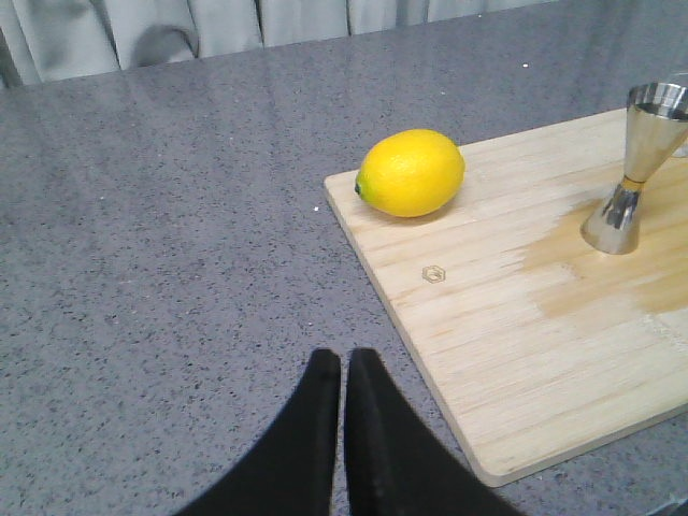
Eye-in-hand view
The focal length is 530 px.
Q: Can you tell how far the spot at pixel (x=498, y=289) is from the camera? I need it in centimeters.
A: about 37.1 centimeters
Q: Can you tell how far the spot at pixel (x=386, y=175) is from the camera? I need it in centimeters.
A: about 38.8 centimeters
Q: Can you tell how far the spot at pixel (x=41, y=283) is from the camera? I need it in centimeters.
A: about 40.5 centimeters
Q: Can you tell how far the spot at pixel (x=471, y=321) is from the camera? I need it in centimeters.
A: about 35.1 centimeters
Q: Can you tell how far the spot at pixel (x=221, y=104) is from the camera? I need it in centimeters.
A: about 59.4 centimeters
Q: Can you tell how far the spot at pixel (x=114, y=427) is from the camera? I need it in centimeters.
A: about 32.0 centimeters
